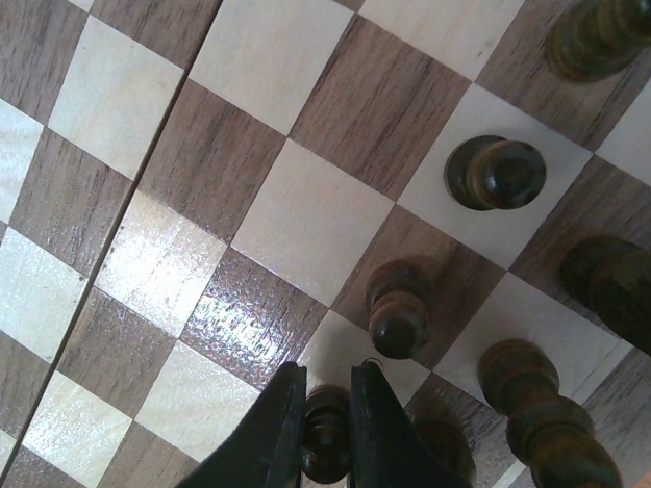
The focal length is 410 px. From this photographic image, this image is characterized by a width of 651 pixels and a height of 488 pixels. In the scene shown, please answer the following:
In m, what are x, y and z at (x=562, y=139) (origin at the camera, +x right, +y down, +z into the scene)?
(0.051, -0.022, 0.086)

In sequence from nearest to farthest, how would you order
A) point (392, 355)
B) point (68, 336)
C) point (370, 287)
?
point (392, 355), point (370, 287), point (68, 336)

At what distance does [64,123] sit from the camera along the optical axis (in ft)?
0.340

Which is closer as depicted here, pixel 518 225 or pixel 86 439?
pixel 518 225

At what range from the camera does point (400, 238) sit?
0.313 feet

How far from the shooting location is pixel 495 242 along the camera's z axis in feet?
0.302

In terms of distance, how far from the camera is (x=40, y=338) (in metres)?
0.117

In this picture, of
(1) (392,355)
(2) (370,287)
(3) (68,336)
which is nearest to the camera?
(1) (392,355)

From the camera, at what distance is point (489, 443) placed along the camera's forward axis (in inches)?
3.99

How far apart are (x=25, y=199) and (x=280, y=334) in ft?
0.257

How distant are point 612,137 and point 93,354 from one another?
140 mm

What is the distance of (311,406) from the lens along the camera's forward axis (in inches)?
3.72

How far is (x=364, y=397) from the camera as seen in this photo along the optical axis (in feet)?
0.239

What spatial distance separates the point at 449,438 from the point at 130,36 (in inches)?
4.86

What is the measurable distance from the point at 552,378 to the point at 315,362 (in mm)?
54

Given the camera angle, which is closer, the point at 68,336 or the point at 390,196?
the point at 390,196

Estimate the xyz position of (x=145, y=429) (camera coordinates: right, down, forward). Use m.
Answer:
(-0.052, 0.053, 0.117)

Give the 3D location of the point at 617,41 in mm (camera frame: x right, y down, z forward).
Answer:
(47, -33, 65)

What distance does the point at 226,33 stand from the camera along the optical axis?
93mm

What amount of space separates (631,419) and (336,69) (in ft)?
0.348

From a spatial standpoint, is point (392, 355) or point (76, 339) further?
point (76, 339)

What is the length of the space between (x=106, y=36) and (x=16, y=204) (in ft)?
0.171

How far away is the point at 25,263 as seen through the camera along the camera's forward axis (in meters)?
0.113
